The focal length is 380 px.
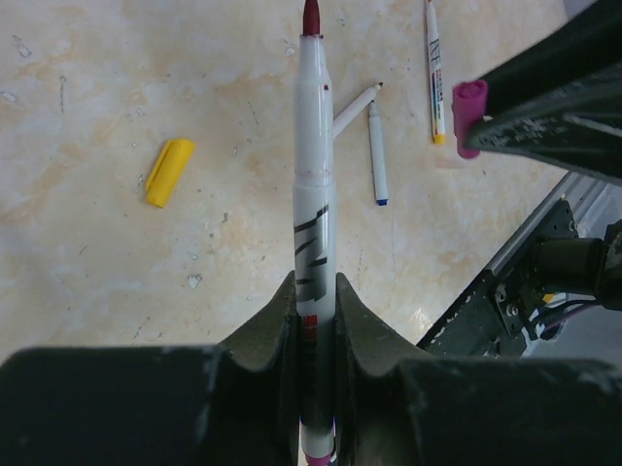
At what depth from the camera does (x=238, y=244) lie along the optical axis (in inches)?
9.70

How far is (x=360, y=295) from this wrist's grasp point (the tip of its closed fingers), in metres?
0.16

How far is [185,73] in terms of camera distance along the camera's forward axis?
22.7 cm

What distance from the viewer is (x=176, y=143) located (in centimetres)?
21.6

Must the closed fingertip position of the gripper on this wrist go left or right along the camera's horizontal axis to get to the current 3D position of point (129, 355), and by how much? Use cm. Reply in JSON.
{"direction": "left", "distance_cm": 1.8}

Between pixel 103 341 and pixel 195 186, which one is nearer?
pixel 103 341

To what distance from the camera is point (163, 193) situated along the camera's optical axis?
212mm

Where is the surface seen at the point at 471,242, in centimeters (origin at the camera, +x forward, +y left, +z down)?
(38.8, -16.0, 0.9)

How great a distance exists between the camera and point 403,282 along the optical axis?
1.090 ft

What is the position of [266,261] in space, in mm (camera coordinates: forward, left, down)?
(258, 33, 19)

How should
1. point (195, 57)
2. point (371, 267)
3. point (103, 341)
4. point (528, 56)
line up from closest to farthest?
point (528, 56) < point (103, 341) < point (195, 57) < point (371, 267)

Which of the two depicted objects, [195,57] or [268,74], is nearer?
[195,57]

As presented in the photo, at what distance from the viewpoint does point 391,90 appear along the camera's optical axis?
1.060ft

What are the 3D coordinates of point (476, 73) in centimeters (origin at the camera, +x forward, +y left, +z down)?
(39.3, -16.8, -16.7)

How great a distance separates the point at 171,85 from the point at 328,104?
181 mm

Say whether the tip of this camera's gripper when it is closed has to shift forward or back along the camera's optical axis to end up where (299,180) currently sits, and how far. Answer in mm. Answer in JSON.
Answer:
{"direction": "back", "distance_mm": 67}

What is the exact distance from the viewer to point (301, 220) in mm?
86

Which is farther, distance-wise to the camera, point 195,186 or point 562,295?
point 562,295

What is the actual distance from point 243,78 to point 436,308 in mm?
260

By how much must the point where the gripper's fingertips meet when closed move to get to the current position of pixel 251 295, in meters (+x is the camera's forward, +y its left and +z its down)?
(0.102, 0.044, 0.022)

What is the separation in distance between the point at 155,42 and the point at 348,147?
0.489 feet

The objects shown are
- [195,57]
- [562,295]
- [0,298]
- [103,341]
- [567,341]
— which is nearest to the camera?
[0,298]

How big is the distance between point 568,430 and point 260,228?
0.764ft

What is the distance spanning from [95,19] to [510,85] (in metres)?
0.21

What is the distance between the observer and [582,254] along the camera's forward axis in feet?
1.28

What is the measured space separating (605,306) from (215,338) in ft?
1.23

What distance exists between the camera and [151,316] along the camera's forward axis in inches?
8.52
